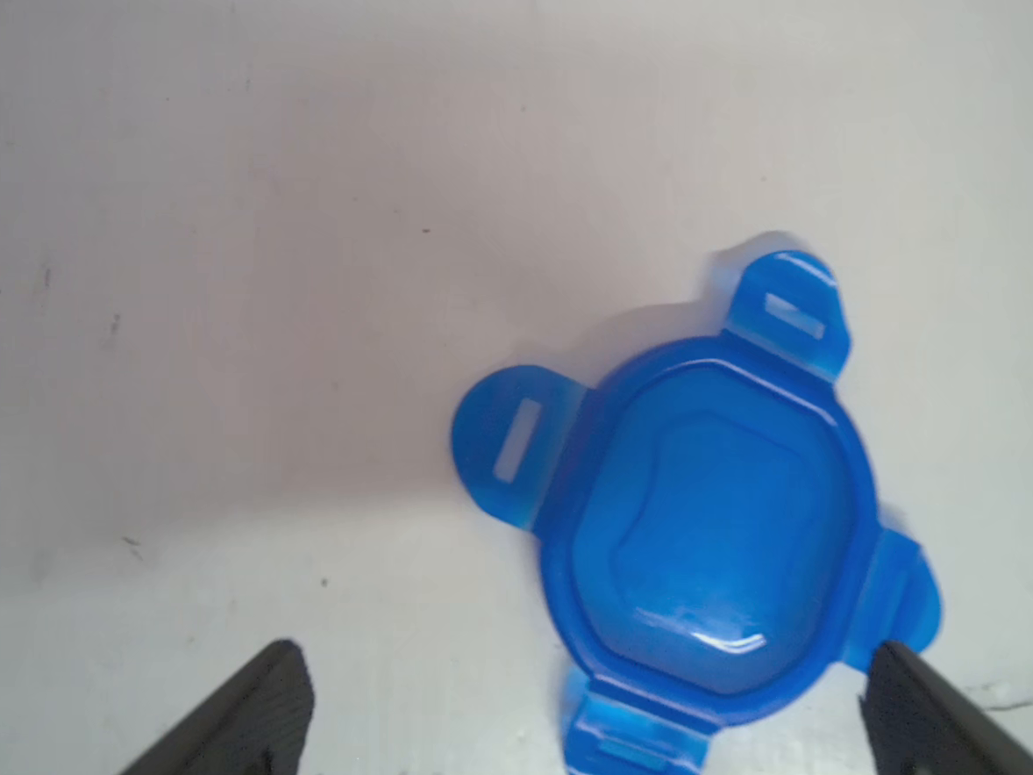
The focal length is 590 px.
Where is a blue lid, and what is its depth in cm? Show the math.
Position in the image: (690, 482)
Endpoints: (545, 590), (869, 470)
Apparent size = √((869 − 545)² + (590 − 470)²) = 346 px
Physical size ≈ 8.8 cm
Depth = focal length × physical size / apparent size = 590 × 8.8 / 346 = 15.0 cm
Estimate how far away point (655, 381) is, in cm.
14.3
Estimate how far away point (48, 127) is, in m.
0.13
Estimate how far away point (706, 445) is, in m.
0.14
